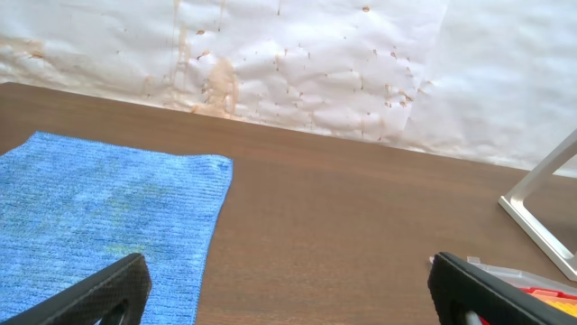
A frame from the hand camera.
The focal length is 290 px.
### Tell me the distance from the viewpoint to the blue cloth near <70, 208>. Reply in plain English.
About 323 mm.

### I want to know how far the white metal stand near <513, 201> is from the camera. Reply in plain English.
Roughly 485 mm from the viewpoint.

